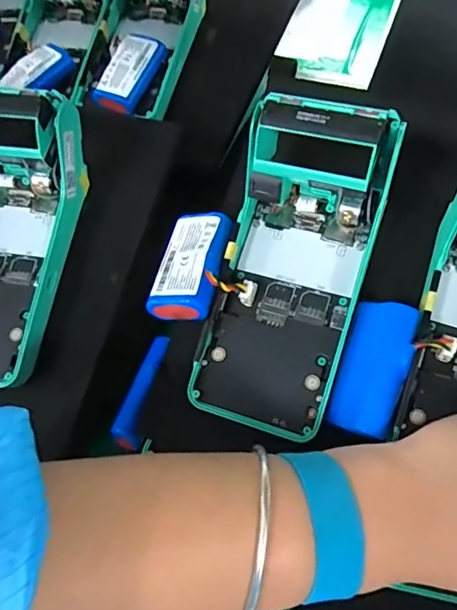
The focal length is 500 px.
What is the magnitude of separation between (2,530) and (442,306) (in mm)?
226

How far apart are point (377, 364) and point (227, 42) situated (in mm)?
340

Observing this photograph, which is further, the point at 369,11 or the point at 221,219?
the point at 369,11

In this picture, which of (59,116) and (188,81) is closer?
(59,116)

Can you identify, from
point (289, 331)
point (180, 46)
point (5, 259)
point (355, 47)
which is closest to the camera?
point (289, 331)

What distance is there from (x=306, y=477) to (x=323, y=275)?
0.119m

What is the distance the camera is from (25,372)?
28.9 cm

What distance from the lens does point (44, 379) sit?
301 millimetres

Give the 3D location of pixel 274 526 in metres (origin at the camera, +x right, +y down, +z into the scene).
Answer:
(0.017, 0.082, 0.188)

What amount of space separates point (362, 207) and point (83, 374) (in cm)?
18.6

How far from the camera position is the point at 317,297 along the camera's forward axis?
281 mm

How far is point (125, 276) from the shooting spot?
12.43 inches

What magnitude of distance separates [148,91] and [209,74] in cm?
6.5

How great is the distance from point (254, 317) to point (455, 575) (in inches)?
5.88

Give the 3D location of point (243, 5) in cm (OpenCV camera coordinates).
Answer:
(1.3, -27.1, 45.2)

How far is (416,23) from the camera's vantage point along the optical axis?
0.427 meters

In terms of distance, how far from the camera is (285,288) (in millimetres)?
286

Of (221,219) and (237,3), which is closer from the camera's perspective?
(221,219)

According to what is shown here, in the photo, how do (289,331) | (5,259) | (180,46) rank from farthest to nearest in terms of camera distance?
(180,46) > (5,259) > (289,331)

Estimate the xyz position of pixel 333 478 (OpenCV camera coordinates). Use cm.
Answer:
(4.2, 7.0, 20.5)

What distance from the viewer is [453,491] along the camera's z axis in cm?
19.8

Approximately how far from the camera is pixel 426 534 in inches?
7.85

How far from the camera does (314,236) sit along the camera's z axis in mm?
291
